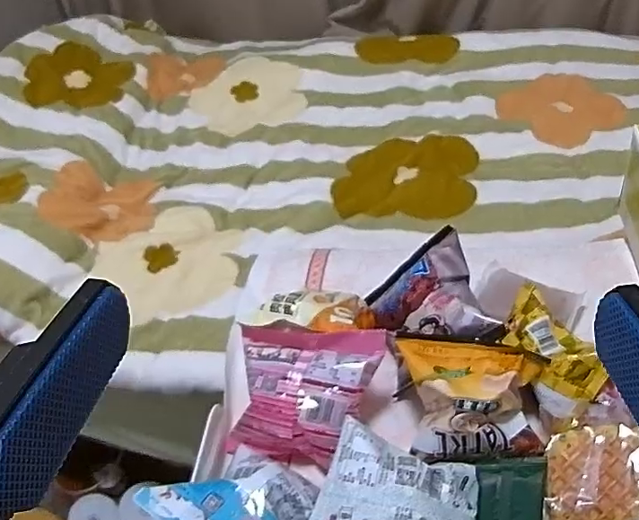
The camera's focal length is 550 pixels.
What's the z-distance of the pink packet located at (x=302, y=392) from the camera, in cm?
41.8 centimeters
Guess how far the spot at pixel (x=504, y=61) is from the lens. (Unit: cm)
124.4 centimeters
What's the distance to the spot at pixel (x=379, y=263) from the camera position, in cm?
60.5 centimeters
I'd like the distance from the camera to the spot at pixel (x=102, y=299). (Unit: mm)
108 millimeters
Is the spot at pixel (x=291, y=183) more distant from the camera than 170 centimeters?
nope
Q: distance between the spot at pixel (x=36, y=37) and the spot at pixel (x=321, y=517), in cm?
146.5 centimeters
